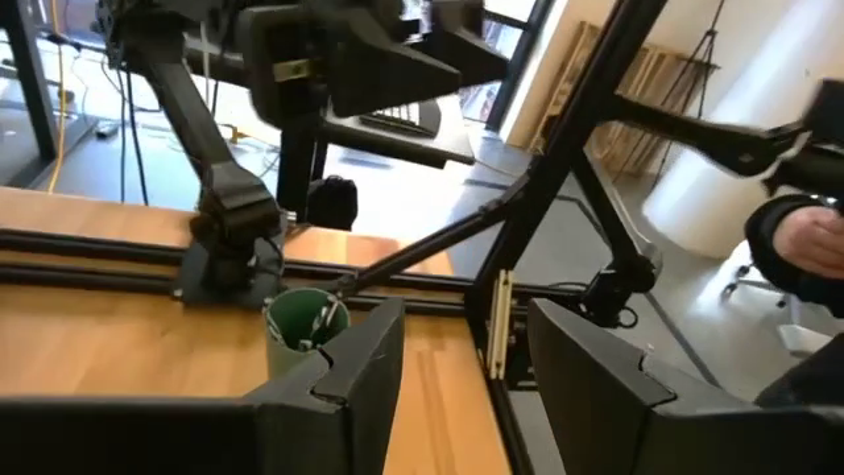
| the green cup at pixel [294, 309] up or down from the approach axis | down |
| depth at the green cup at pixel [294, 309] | 45.9 centimeters |
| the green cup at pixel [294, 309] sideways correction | left 15.3 centimeters |
